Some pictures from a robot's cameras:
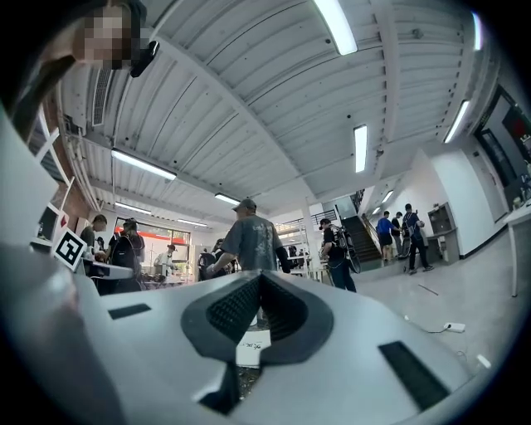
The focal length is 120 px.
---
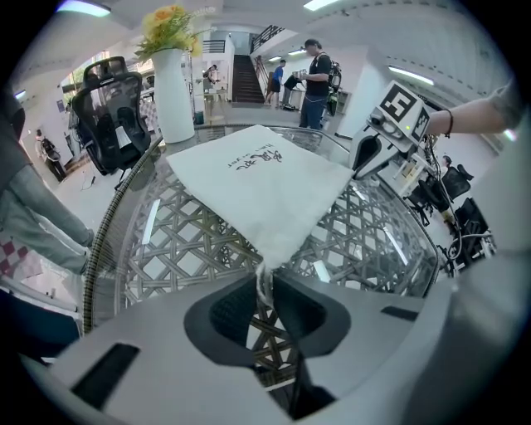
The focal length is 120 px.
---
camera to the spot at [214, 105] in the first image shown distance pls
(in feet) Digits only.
4
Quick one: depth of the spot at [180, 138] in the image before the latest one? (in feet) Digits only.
5
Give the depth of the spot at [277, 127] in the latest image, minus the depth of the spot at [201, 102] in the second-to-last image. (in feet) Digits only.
-3
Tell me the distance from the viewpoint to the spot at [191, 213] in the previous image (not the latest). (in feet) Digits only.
14
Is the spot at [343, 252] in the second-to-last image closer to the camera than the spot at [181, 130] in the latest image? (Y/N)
N.
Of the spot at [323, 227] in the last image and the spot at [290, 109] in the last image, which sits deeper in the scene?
spot at [290, 109] in the last image
